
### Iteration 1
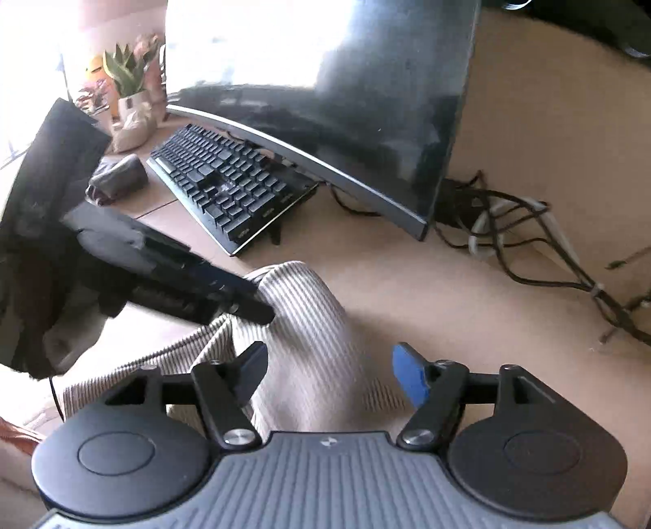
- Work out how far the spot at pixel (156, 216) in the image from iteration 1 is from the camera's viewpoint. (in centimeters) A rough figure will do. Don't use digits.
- Thirty-four centimetres
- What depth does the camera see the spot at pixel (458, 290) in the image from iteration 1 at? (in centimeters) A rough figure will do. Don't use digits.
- Twenty-eight centimetres

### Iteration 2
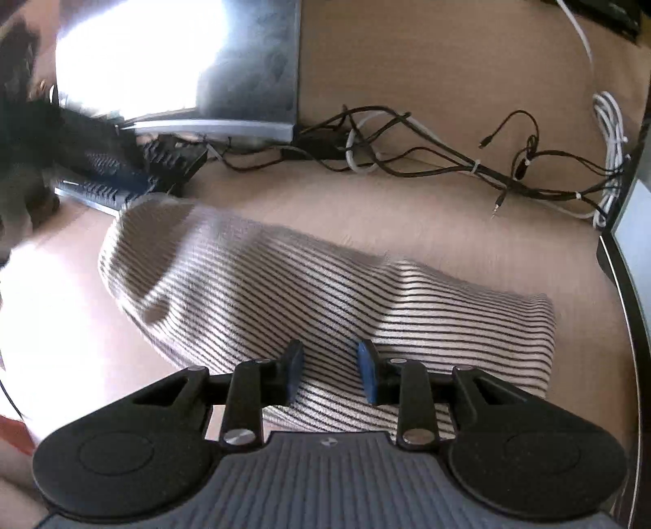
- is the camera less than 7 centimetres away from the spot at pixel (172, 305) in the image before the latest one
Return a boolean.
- False
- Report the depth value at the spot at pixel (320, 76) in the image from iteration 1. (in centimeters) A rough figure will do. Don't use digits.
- Twenty-three centimetres
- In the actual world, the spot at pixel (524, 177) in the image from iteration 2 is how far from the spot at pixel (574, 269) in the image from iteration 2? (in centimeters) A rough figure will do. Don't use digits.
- Fifteen centimetres
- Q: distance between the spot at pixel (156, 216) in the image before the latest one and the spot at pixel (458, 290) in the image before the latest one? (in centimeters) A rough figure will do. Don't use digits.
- Thirty-six centimetres
